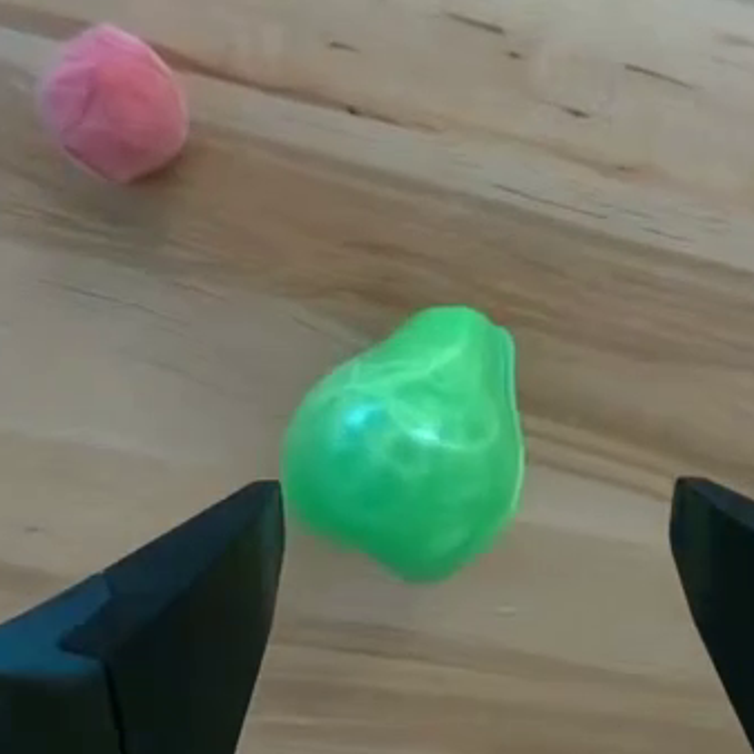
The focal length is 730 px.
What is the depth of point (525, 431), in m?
0.179
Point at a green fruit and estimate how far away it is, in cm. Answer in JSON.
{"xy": [404, 442], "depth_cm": 13.0}
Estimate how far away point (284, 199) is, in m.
0.162
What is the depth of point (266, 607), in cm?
9.8
